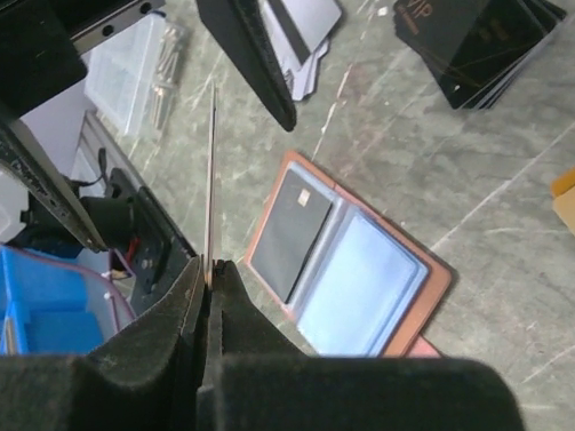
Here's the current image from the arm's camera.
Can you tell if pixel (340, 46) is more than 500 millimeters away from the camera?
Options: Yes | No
No

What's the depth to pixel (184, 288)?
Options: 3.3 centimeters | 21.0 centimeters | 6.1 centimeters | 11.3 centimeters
11.3 centimeters

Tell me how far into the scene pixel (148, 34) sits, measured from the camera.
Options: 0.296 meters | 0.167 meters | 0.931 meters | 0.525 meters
0.525 meters

